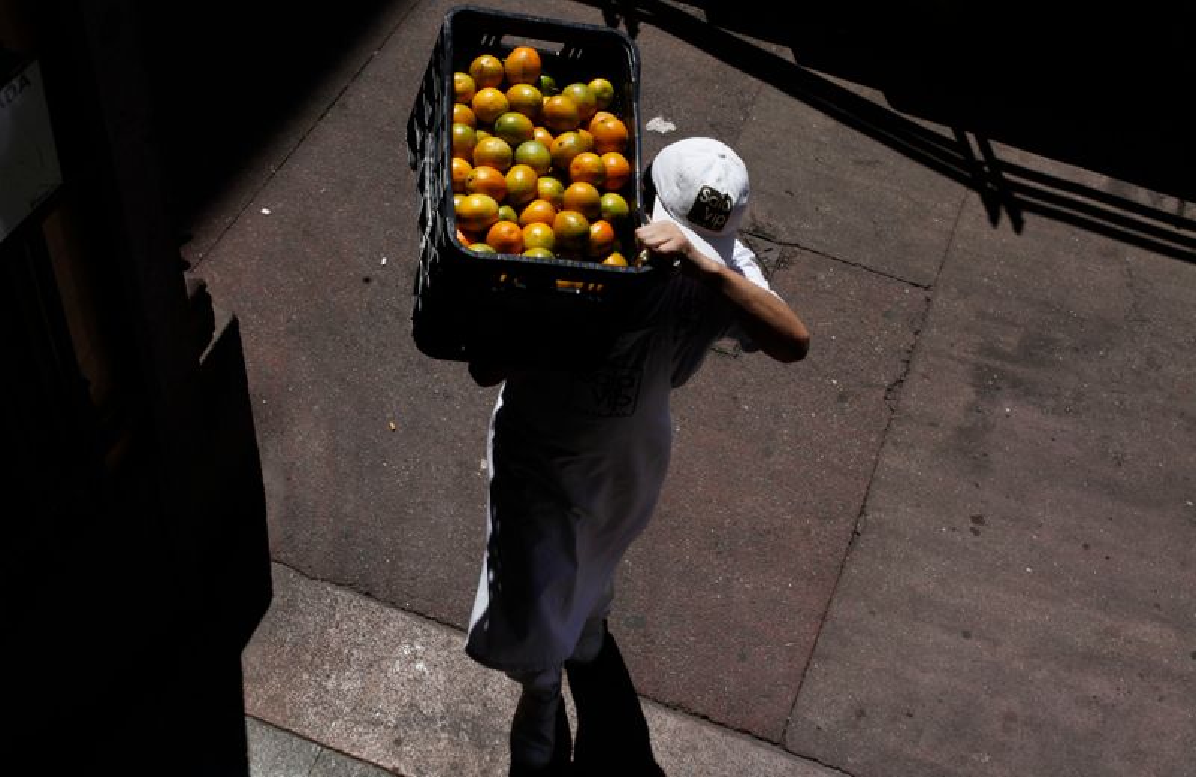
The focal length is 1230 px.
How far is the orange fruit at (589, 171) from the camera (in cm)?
332.4
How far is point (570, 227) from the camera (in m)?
3.19
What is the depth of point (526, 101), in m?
3.42
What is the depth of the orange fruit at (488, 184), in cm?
324.6
